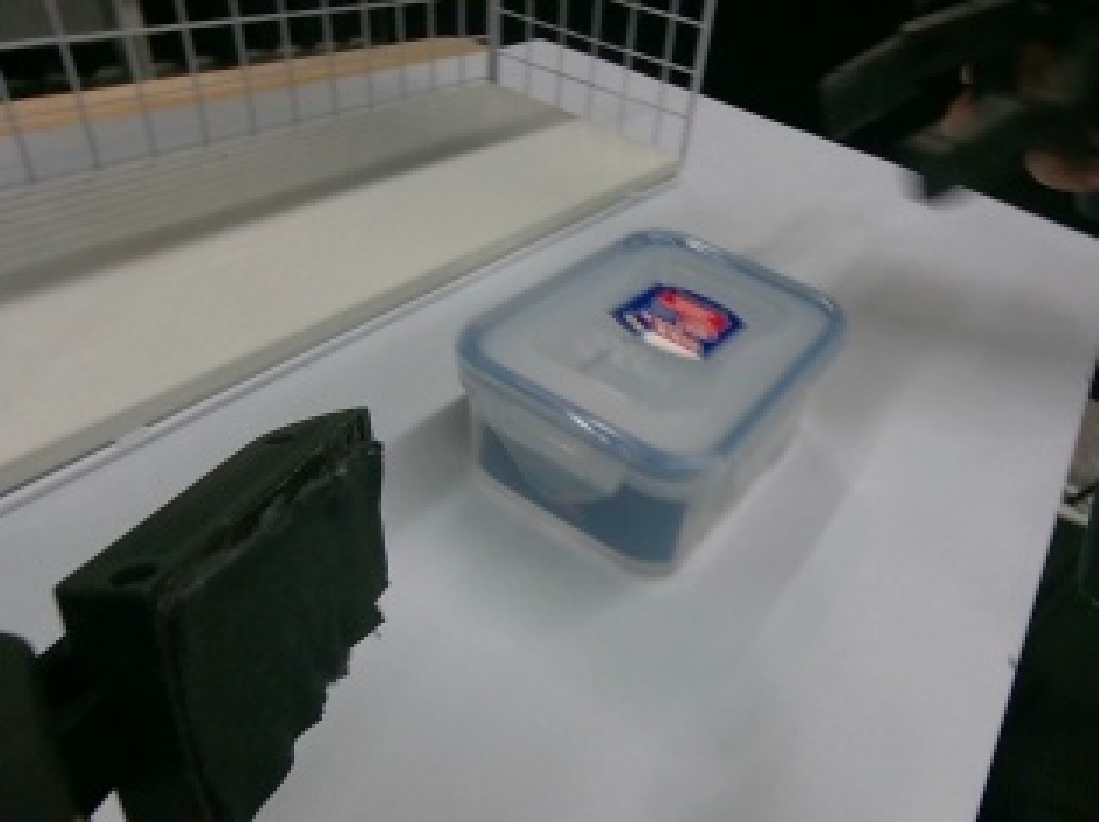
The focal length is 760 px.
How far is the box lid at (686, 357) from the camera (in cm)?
25.6
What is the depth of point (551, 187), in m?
0.402
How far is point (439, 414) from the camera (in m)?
0.273
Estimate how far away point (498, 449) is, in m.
0.235
